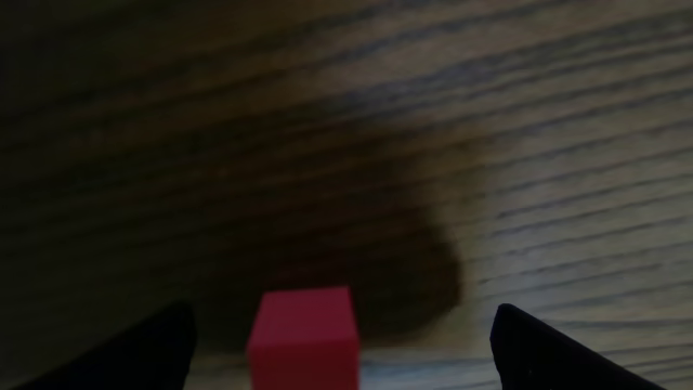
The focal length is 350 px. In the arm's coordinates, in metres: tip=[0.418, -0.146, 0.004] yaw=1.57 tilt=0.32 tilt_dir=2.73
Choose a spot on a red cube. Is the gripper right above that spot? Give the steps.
Red cube: at (303, 338)
Going straight down, the gripper lands at: (339, 325)
Gap right in the image ≈ -0.009 m
Gap up in the image ≈ 0.006 m, after correcting for the viewing angle (in raw pixels, the point is below the landing spot)
Image right, in the arm's axes = (cos(yaw), sin(yaw)) = (cos(1.57), sin(1.57)) = (0.001, 1.000)
Image up, in the arm's axes = (-sin(yaw), cos(yaw)) = (-1.000, 0.001)
Move = gap right * image right + gap up * image up = -0.009 * (0.001, 1.000) + 0.006 * (-1.000, 0.001) = (-0.006, -0.009) m
Goal = tip + move = (0.418, -0.146) + (-0.006, -0.009) = (0.412, -0.155) m
Distance to move = sqrt((-0.006)^2 + (-0.009)^2) = 0.011 m
Lined up (within 0.02 m)? 0.011 < 0.02, so yes
